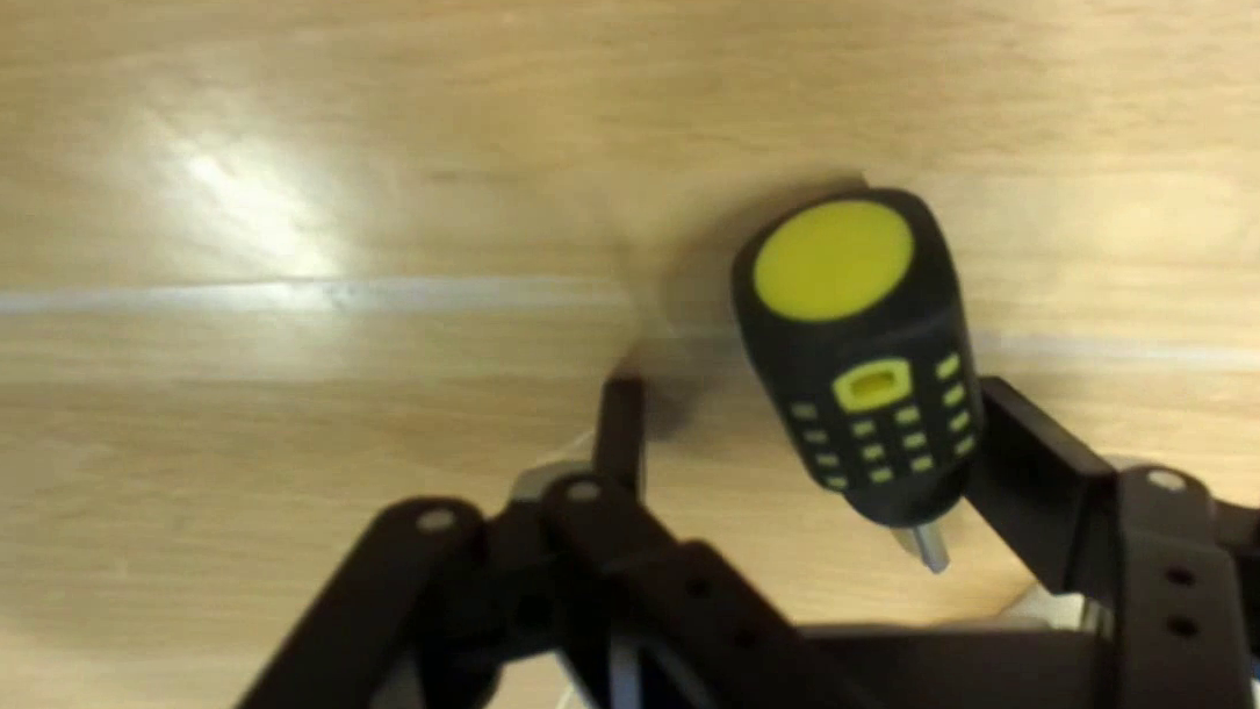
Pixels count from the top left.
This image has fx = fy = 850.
Side to side, the width of the screwdriver seen at column 859, row 357 is about 3 centimeters.
